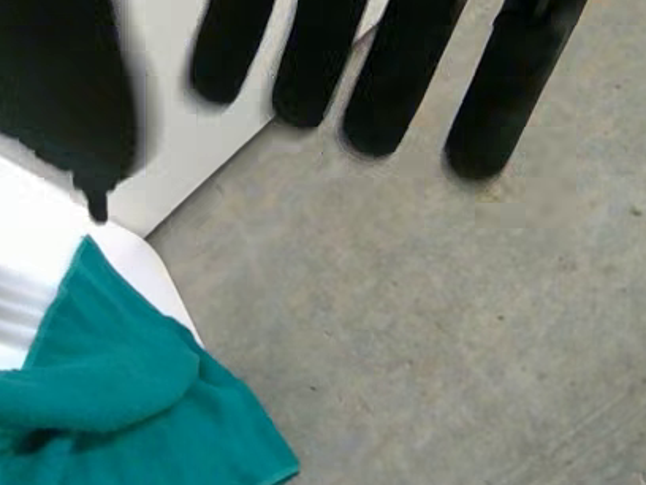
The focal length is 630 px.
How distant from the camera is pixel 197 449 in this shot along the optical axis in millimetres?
630

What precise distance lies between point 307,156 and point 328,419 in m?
0.353

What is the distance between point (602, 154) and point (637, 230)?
0.093 m

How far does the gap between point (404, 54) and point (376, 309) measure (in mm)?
618

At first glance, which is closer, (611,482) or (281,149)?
(611,482)

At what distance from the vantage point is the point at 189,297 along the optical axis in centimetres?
88.2

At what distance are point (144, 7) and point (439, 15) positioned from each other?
2.077ft

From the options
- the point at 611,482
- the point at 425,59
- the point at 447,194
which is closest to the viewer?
the point at 425,59

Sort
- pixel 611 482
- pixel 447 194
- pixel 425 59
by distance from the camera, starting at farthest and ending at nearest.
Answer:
1. pixel 447 194
2. pixel 611 482
3. pixel 425 59

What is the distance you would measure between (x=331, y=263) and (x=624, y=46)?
0.420 meters

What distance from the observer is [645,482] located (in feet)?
1.898

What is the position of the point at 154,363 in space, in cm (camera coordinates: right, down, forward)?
(-17.1, 12.3, 62.9)

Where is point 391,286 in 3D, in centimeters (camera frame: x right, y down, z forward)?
(7.9, 5.0, 74.9)

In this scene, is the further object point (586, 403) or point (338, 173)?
point (338, 173)

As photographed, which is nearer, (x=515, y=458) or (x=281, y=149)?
(x=515, y=458)

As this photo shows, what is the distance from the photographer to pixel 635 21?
0.724 meters

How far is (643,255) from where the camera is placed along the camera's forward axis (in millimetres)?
639

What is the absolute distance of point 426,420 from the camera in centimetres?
67.9

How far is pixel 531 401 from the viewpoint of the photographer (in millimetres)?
640

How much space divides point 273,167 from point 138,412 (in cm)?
44.2

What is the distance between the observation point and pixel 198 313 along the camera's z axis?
0.863 metres

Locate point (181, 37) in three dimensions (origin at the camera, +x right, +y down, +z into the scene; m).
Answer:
(-0.174, -0.253, 0.743)

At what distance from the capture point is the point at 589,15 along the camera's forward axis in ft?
2.465
